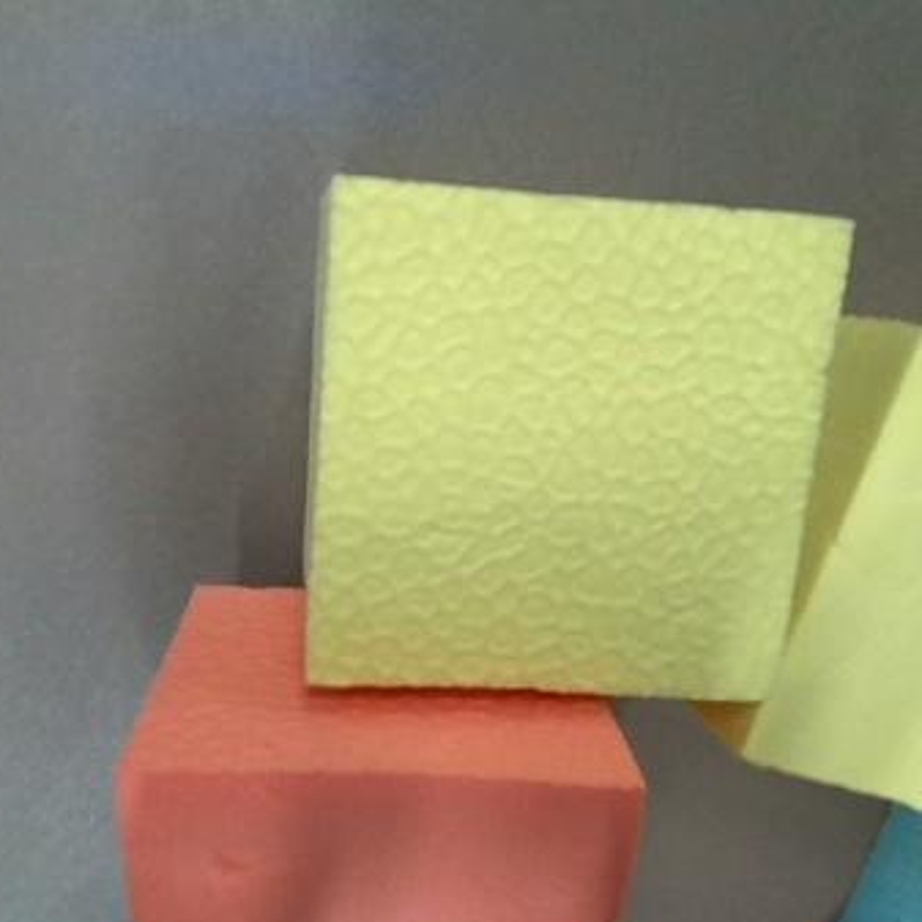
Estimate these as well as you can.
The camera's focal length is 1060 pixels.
If the picture were rotated 90 degrees clockwise, would the yellow block at 570,389 appear below or above the orange block at 376,882? below
After applying np.flipud to the image, which would appear higher, the yellow block at 570,389 or the orange block at 376,882? the orange block
In the camera view, does sliding the yellow block at 570,389 toward the orange block at 376,882 mean moving it right or left? left
